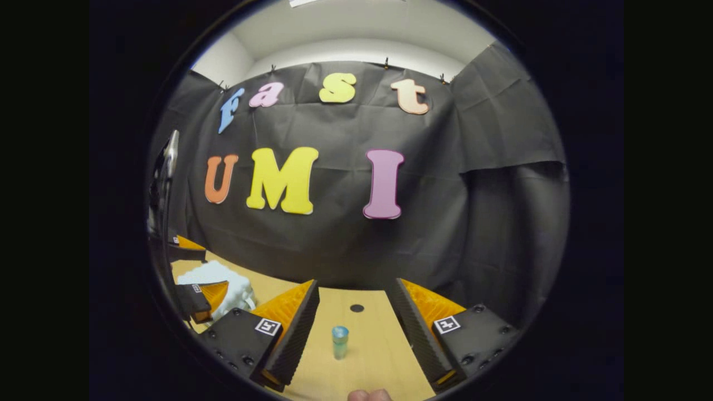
The distance from the camera to pixel (245, 166) comes out to seventy-four centimetres.
Of the two, pixel (243, 214) and pixel (496, 182), the farther is pixel (243, 214).
By my estimate, pixel (458, 247) is seventy-one centimetres from the camera.
The actual distance between pixel (386, 224) and pixel (496, 182) is close to fifty-three centimetres.
The depth of pixel (336, 234) is sixty-eight centimetres.
Relative to the camera, pixel (399, 261) sits at a depth of sixty-nine centimetres.
